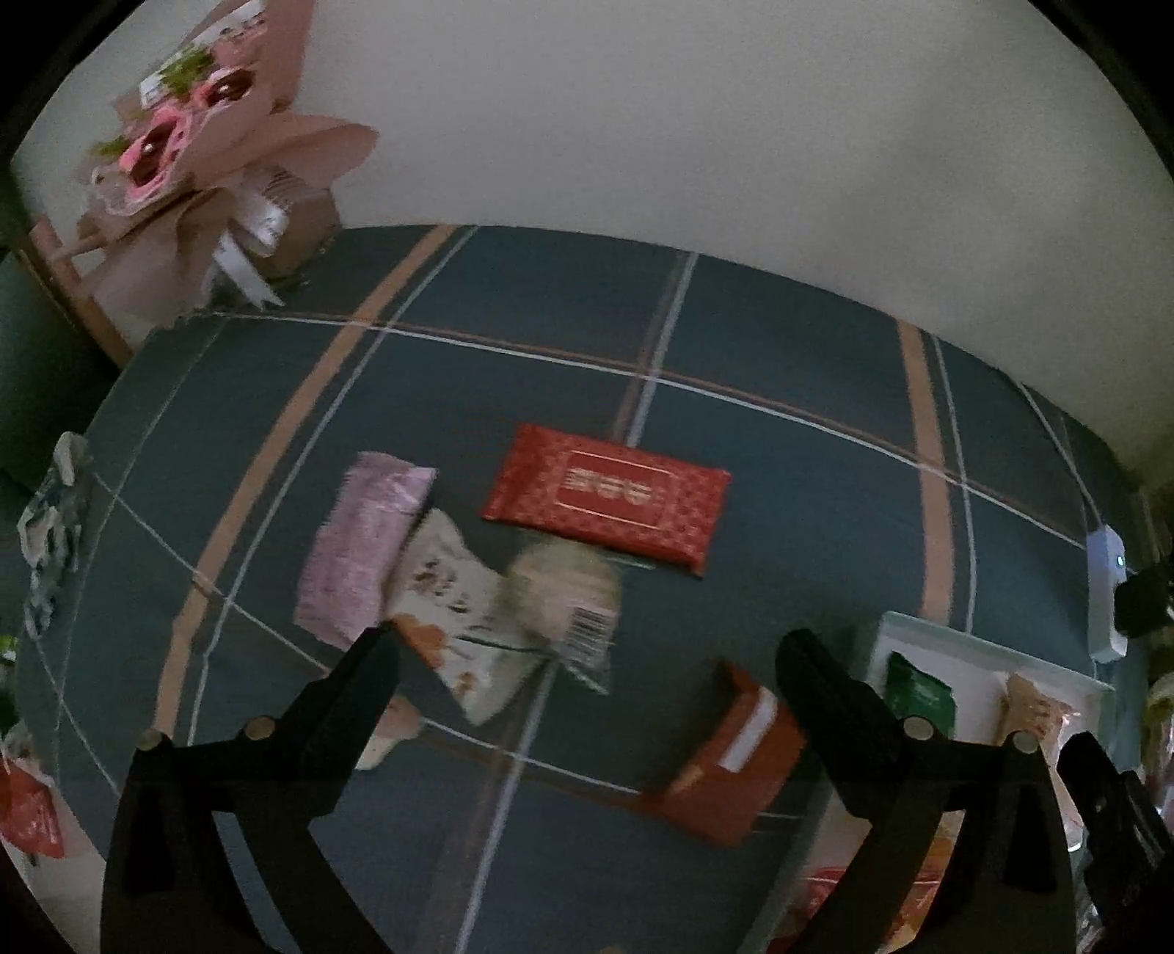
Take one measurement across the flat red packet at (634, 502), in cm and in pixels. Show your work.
Physical size ≈ 11.9 cm
Edges: (502, 467), (716, 524)
Apparent size = sqrt((716 - 502)^2 + (524 - 467)^2) = 221 px
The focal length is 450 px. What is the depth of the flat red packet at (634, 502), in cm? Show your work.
Distance from the camera = focal length * physical size / apparent size = 450 * 11.9 / 221 = 24.2 cm
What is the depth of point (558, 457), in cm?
24.1
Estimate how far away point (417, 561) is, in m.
0.21
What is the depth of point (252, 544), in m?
0.23
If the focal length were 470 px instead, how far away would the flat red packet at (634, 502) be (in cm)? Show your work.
Distance from the camera = focal length * physical size / apparent size = 470 * 11.9 / 221 = 25.3 cm
